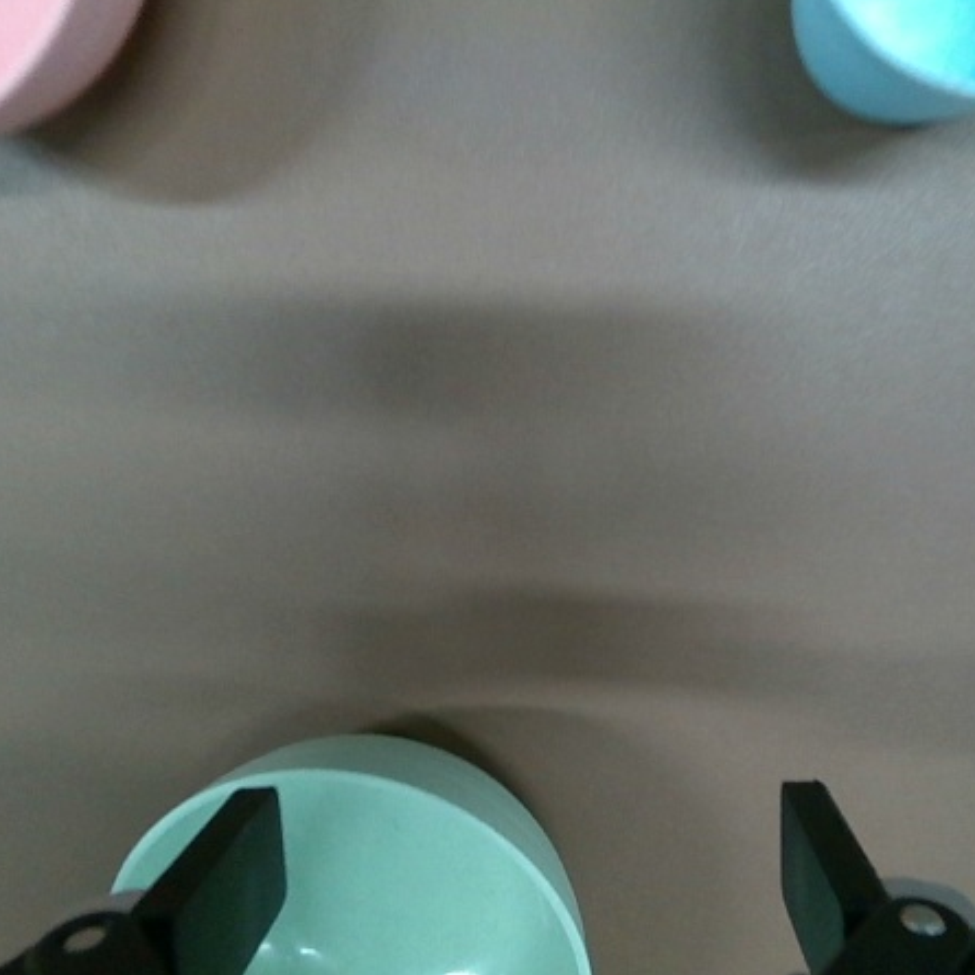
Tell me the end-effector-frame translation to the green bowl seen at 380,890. Left: 0.056m, down: 0.083m, forward: 0.101m
